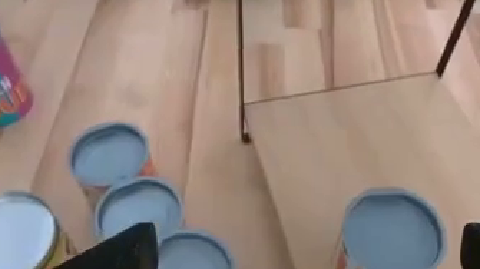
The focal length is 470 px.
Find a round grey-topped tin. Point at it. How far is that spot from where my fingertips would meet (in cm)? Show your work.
Where the fingertips would meet: at (318, 239), depth ≈ 10.9 cm
Round grey-topped tin: at (141, 199), depth ≈ 35.5 cm
Ahead = object depth − fingertip depth = 35.5 − 10.9 = 24.6 cm
Right of the fingertips ≈ -11.1 cm
Down from the fingertips ≈ 1.1 cm
Distance = √(ahead² + right² + down²) = √(24.6² + (-11.1)² + 1.1²) = 27.0 cm
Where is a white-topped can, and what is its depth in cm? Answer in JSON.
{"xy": [7, 242], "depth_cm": 28.2}
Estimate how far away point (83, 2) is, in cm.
57.9
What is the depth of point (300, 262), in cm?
33.8
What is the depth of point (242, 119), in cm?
45.2
